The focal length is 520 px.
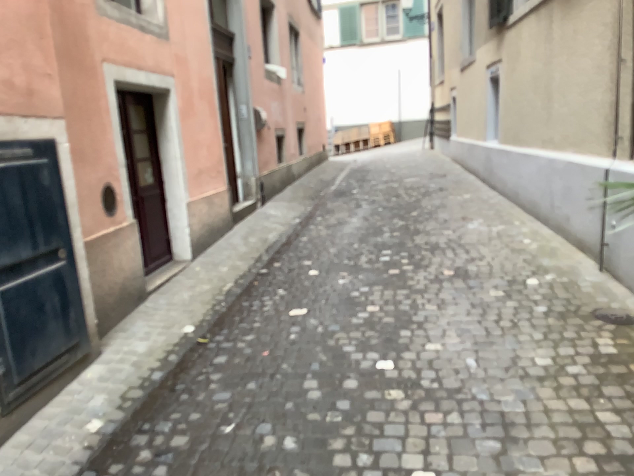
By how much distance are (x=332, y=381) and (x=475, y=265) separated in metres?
2.14

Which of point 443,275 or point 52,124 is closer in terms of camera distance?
point 52,124

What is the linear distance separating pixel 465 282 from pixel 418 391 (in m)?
1.63

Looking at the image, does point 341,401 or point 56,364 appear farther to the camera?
point 56,364

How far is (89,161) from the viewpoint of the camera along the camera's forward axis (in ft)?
11.2

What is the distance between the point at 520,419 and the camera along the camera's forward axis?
2365mm

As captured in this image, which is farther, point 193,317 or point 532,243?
point 532,243

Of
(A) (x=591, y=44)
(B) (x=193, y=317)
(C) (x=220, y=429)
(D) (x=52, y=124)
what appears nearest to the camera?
(C) (x=220, y=429)

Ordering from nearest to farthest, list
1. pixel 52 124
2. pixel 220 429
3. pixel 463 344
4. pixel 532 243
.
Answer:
1. pixel 220 429
2. pixel 52 124
3. pixel 463 344
4. pixel 532 243

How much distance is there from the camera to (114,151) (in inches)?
149

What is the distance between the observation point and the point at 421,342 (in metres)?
3.19

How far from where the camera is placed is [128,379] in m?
3.02

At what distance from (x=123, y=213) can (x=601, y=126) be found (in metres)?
3.71

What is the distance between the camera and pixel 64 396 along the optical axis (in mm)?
2820

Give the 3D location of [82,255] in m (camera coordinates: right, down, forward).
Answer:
(-1.37, 0.10, 3.11)

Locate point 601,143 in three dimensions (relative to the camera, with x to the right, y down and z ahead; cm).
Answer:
(224, -73, 403)

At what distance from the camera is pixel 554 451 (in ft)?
7.02

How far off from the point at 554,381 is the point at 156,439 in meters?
1.98

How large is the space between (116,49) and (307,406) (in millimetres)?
2955

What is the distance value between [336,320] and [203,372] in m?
1.01

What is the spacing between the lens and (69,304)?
2975 mm

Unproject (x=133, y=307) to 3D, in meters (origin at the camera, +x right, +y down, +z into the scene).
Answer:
(-1.37, 0.53, 4.03)

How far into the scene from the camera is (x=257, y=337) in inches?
137
